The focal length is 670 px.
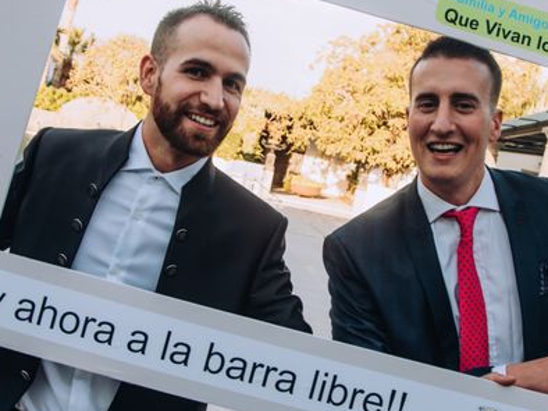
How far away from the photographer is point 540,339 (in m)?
1.68

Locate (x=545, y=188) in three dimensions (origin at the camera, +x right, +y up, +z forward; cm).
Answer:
(76, 5, 183)

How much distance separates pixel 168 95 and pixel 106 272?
1.53ft

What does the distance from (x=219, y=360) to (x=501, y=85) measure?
99 centimetres

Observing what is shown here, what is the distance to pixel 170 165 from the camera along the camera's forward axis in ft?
5.82

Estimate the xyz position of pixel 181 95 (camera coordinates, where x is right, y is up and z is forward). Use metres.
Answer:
(-0.23, 0.27, 1.70)

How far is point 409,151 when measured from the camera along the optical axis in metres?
1.75

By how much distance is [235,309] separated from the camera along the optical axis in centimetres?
171

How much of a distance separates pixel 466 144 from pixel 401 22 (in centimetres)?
35

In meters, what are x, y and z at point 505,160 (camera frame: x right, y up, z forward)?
(0.65, 0.12, 1.83)

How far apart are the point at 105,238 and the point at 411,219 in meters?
0.79

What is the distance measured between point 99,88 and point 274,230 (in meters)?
0.57

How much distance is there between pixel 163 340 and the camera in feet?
5.33

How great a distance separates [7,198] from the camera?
1.72 metres

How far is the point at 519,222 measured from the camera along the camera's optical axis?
5.79 ft

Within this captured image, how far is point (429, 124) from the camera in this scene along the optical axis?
1695 mm

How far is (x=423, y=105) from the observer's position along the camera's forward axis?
1.71m

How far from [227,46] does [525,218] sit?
0.91m
